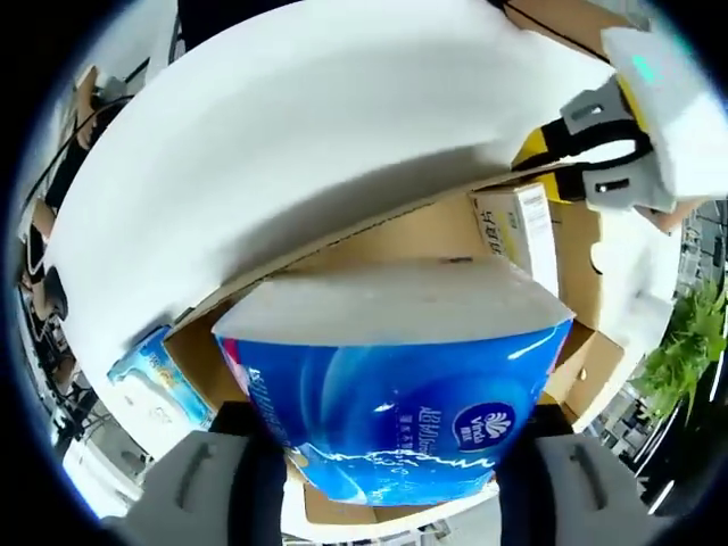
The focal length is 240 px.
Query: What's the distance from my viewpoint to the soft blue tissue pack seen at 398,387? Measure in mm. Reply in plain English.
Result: The range from the camera to the soft blue tissue pack seen at 398,387 is 48 mm.
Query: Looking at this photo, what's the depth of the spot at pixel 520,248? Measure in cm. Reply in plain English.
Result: The spot at pixel 520,248 sits 15.0 cm from the camera.
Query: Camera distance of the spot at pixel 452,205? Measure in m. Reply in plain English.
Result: The distance from the camera to the spot at pixel 452,205 is 0.189 m.
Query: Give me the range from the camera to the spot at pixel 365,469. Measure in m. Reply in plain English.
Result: The range from the camera to the spot at pixel 365,469 is 0.061 m.
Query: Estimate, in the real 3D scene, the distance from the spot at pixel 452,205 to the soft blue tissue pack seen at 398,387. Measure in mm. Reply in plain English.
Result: The soft blue tissue pack seen at 398,387 lies at a distance from the spot at pixel 452,205 of about 174 mm.
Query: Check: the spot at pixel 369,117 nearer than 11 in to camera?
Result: yep
